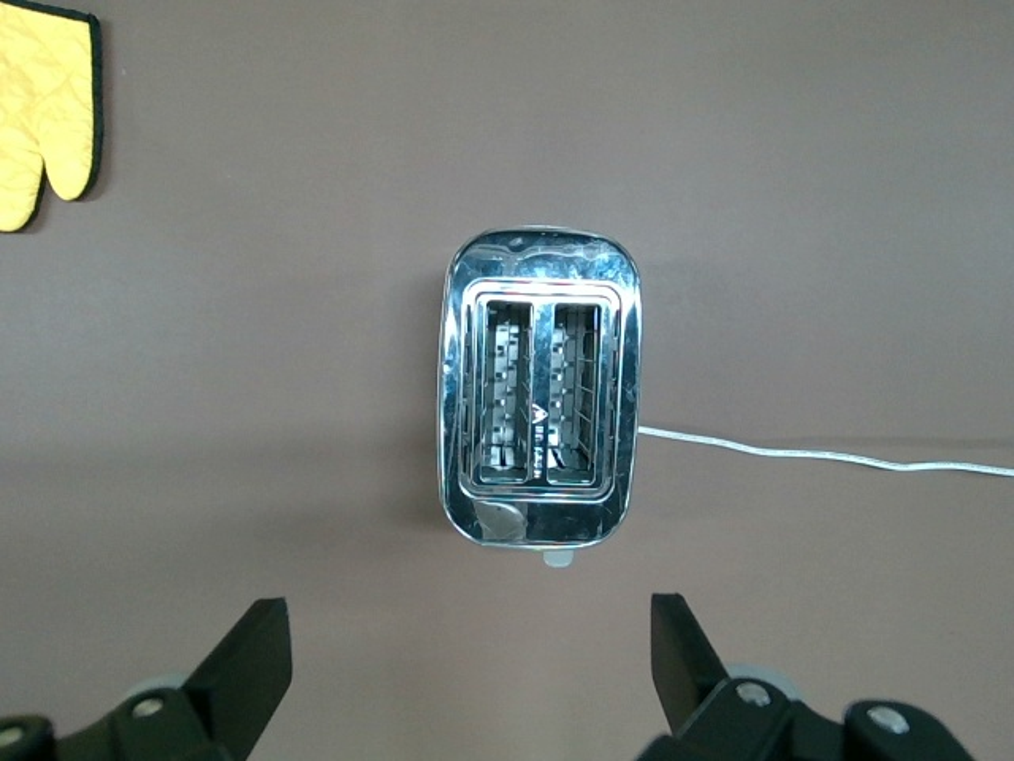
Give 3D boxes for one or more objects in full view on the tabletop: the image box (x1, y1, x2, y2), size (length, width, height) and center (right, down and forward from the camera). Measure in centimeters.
silver toaster: [437, 227, 642, 564]; [27.3, 15.2, 18.3]; [2.3, 1.6, 55.9] cm

